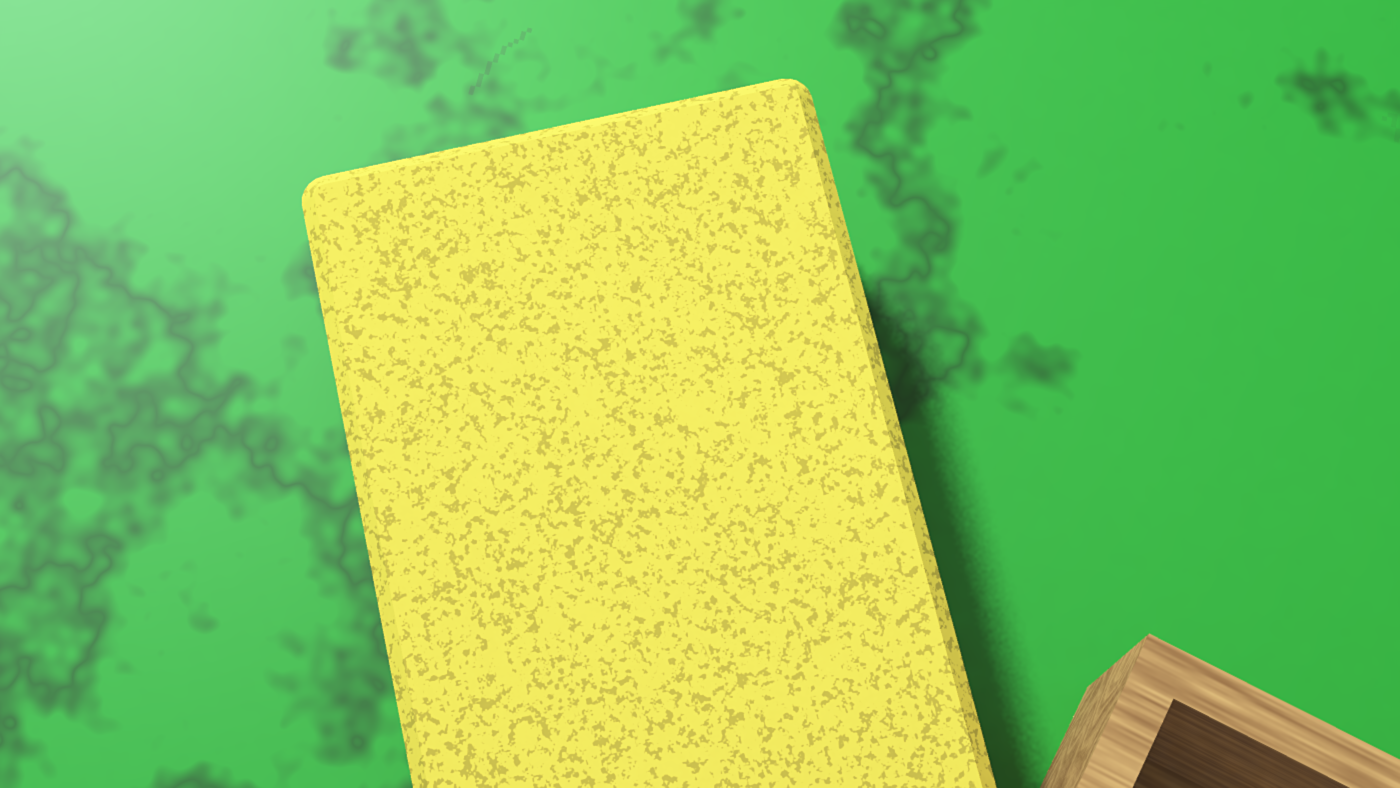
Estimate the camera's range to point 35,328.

31.9 cm

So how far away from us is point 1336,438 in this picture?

31.4 cm

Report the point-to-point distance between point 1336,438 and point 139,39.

19.2 cm

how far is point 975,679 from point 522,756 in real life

7.4 cm

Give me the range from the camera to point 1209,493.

31.2 cm

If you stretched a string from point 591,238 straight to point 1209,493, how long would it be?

10.0 cm

